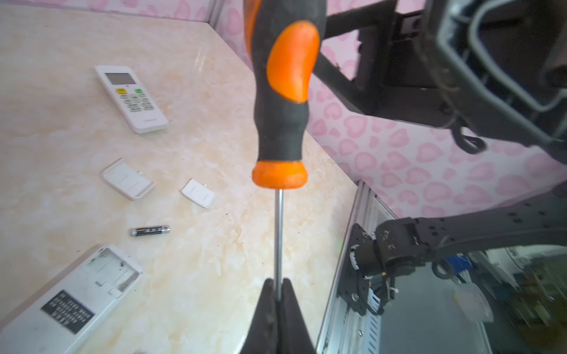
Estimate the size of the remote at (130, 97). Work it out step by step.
Physical size ≈ 13.5 cm
Opposite edges: (109, 65), (153, 130)
Apparent size = √((153 − 109)² + (130 − 65)²) = 78 px
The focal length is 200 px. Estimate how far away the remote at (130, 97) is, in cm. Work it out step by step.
Distance = focal length × physical size / apparent size = 200 × 13.5 / 78 = 34.6 cm
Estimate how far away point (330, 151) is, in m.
0.71
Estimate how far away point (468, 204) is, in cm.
59.4
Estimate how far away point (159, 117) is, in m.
0.34
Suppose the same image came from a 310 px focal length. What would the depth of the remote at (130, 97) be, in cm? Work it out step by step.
Distance = focal length × physical size / apparent size = 310 × 13.5 / 78 = 53.7 cm
